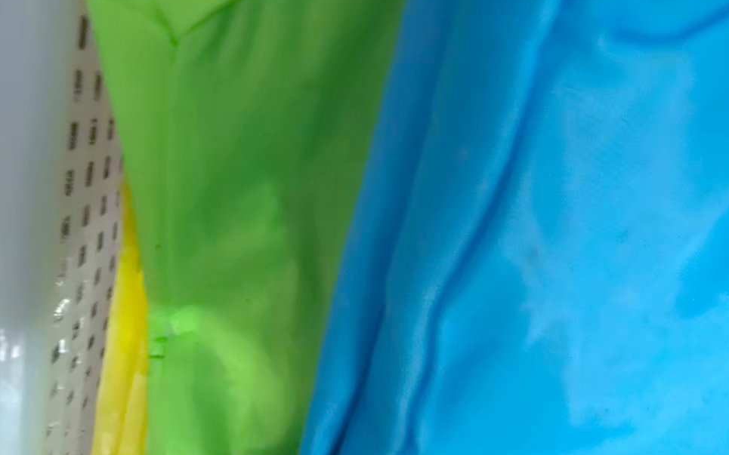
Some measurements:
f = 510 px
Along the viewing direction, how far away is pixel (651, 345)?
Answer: I'd estimate 0.098 m.
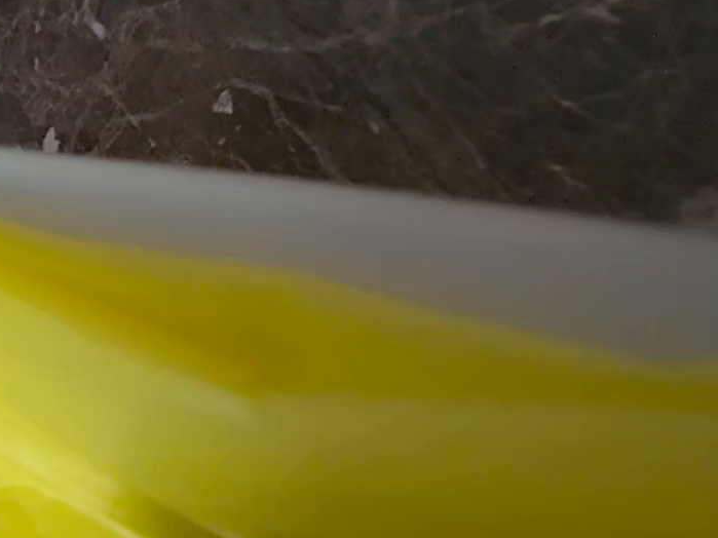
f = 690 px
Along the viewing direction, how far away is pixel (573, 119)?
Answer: I'd estimate 0.163 m.
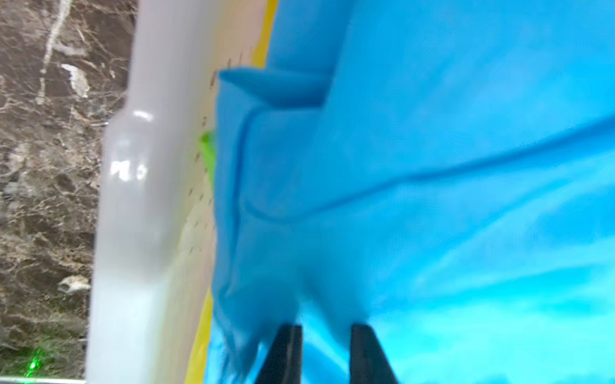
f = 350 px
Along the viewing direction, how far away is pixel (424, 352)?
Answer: I'd estimate 0.112 m.
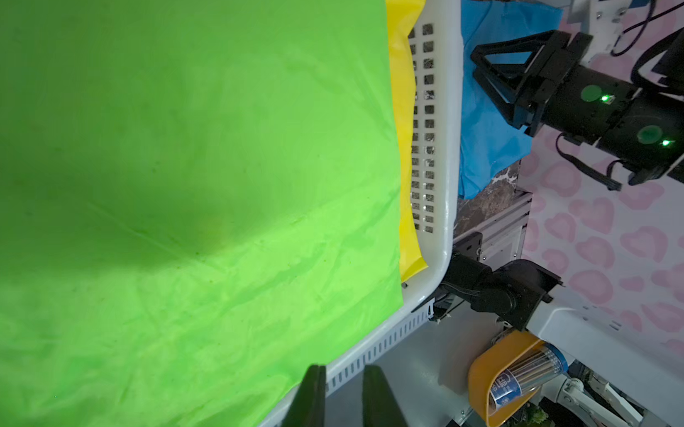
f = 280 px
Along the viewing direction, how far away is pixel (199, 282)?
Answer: I'd estimate 0.122 m.
